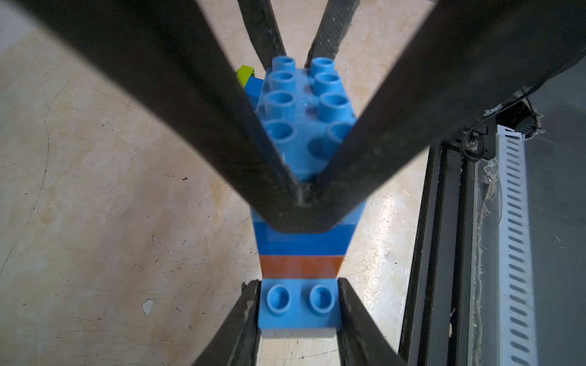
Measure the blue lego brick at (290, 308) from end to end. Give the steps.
Physical size ≈ 3.0 cm
Opposite edges: (259, 308), (339, 308)
Apparent size = 339 − 259 = 80 px
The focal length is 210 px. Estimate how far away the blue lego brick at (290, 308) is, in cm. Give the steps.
Depth = focal length × physical size / apparent size = 210 × 3.0 / 80 = 7.9 cm
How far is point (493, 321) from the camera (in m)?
0.22
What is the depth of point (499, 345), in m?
0.21
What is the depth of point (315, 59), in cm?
8.4
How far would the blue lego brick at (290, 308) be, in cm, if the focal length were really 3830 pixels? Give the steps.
Depth = focal length × physical size / apparent size = 3830 × 3.0 / 80 = 143.6 cm
